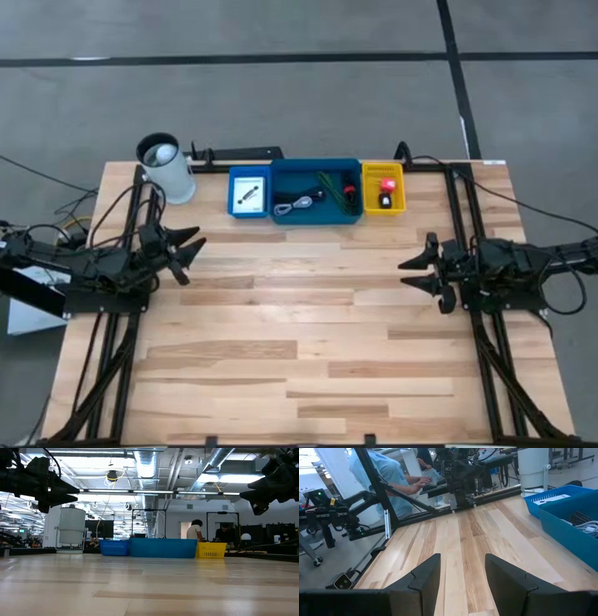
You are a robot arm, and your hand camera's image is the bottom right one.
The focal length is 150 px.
The spot at (469,527) lies at roughly 55 centimetres from the camera.
Looking through the camera, the spot at (380,568) is about 48 centimetres away.
Between the spot at (557,525) and the spot at (322,510), the lens is nearest to the spot at (557,525).
Looking at the spot at (555,494) and the spot at (557,505), the camera sits closer to the spot at (557,505).
The camera is separated from the spot at (335,471) by 320 centimetres.
